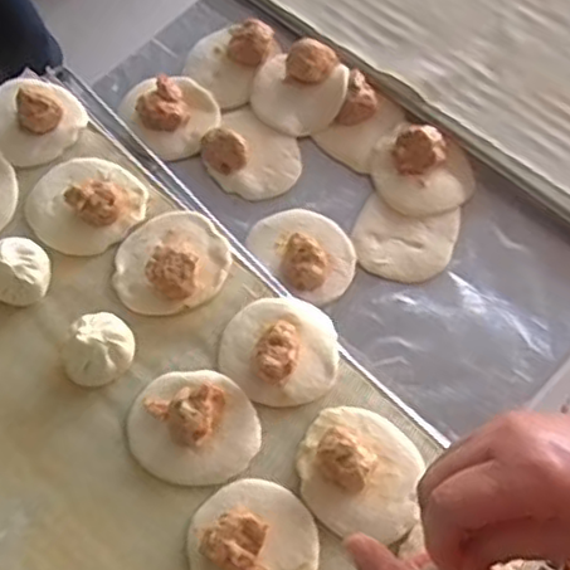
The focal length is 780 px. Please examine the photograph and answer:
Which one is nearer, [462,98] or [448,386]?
[448,386]

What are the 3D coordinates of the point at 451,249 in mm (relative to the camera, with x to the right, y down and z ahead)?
(144, -30, 695)

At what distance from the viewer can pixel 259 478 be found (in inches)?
22.59

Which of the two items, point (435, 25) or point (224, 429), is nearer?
point (224, 429)

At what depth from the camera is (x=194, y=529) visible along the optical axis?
552 mm

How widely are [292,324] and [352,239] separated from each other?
0.417 ft

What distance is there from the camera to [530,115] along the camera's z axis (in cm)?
73.3

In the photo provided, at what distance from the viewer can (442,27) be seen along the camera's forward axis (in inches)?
30.69

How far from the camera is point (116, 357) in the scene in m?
0.576

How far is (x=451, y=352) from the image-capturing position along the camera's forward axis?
660 mm

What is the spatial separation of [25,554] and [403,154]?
0.459m

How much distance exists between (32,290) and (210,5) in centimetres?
36.9

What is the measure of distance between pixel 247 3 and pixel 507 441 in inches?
22.39

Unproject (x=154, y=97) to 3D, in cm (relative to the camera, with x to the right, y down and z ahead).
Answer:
(-12.0, -17.1, 70.4)

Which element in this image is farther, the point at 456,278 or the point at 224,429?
the point at 456,278

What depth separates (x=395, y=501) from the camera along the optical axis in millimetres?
570

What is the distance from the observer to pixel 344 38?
764 millimetres

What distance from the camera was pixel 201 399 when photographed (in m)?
0.566

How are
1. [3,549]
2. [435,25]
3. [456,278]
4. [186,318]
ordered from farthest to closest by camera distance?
[435,25], [456,278], [186,318], [3,549]

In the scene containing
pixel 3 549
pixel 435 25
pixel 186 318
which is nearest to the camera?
pixel 3 549

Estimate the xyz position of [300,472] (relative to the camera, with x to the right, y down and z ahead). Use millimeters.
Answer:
(10, 137, 566)

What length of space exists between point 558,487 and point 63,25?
1876mm

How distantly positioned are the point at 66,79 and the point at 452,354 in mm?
441
